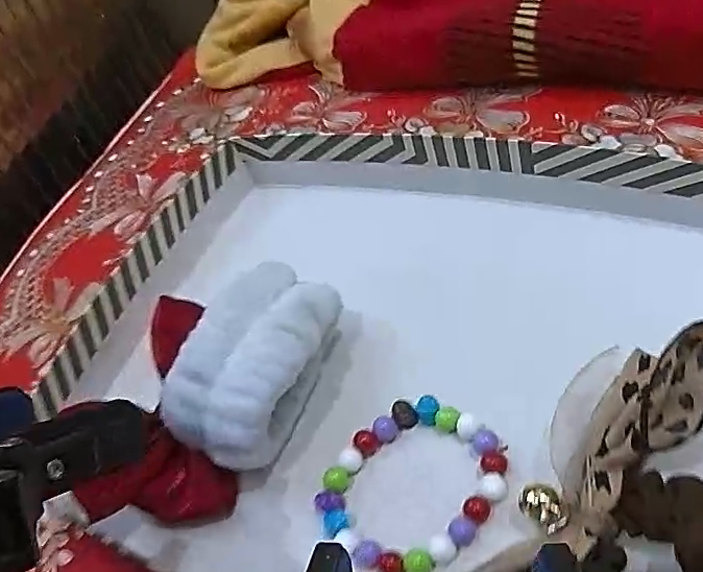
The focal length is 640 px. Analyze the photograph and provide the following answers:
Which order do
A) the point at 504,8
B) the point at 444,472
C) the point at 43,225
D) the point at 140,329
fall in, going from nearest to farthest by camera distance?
the point at 444,472, the point at 140,329, the point at 504,8, the point at 43,225

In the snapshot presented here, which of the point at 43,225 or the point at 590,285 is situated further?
the point at 43,225

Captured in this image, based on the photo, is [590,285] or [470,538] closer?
[470,538]

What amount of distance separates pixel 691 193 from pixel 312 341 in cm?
17.4

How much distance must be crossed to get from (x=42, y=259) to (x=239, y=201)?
0.18m

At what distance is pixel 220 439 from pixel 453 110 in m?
0.25

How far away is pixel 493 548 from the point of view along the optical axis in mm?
198

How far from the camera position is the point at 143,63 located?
692 millimetres

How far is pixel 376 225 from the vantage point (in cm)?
32.8

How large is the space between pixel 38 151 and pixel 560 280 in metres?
0.54

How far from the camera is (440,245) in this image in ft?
0.99

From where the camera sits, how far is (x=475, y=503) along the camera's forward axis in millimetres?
204

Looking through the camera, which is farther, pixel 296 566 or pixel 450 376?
pixel 450 376

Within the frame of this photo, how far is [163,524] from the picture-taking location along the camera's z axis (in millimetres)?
248

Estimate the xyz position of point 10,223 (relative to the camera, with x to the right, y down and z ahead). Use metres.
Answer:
(-0.338, -0.074, 0.576)

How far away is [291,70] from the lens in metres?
0.49

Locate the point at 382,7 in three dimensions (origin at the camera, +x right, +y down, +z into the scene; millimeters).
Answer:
(17, -200, 430)

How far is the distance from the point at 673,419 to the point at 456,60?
279 millimetres

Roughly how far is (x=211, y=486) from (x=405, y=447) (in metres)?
0.08

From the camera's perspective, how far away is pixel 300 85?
477 millimetres

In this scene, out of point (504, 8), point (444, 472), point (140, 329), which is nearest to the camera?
point (444, 472)

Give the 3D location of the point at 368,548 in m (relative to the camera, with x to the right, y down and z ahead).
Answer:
(0.005, 0.088, 0.205)

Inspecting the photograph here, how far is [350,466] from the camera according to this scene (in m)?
0.23
